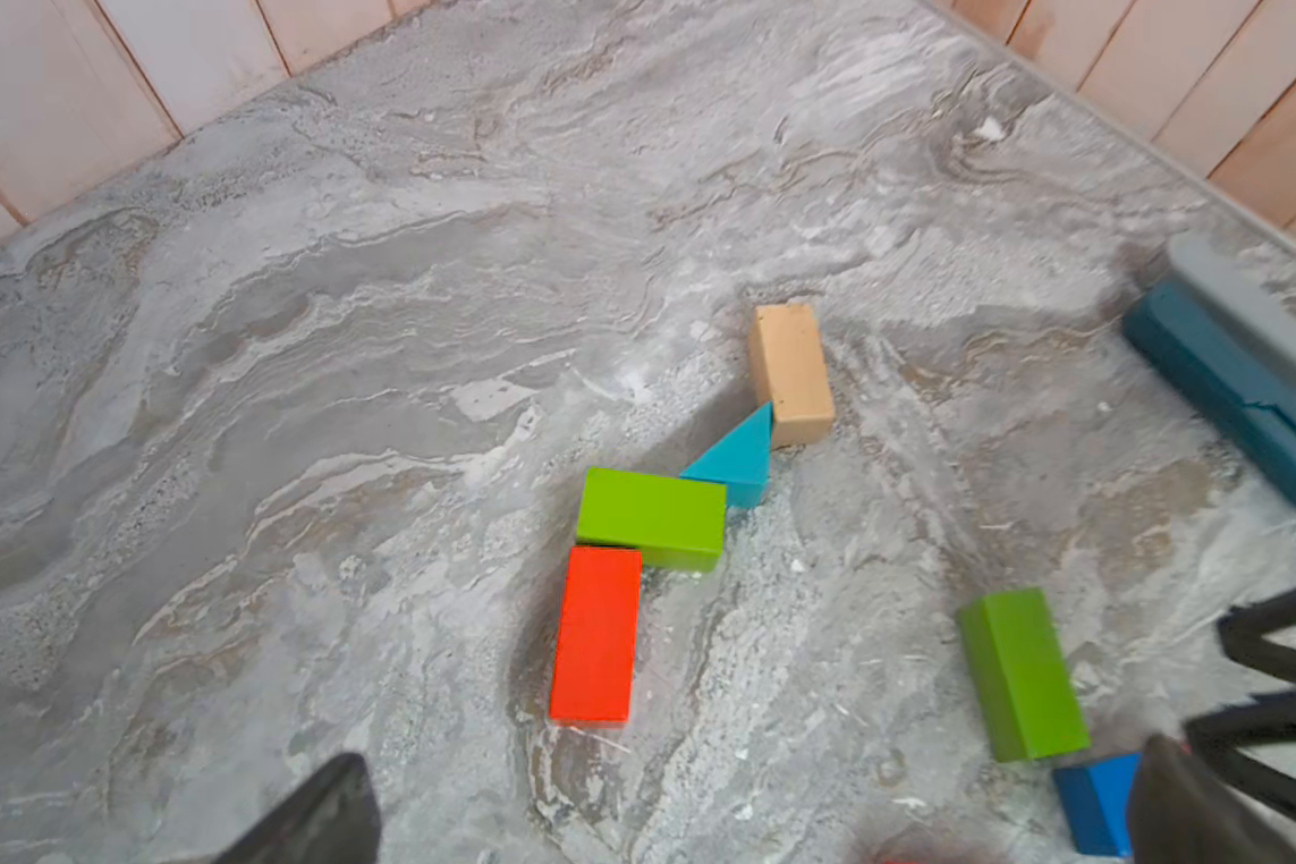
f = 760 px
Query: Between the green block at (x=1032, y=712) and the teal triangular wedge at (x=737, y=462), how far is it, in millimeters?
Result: Around 153 mm
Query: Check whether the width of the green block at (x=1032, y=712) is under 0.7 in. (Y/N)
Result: N
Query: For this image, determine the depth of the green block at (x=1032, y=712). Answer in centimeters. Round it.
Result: Around 31 cm
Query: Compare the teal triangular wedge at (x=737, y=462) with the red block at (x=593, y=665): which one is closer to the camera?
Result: The red block
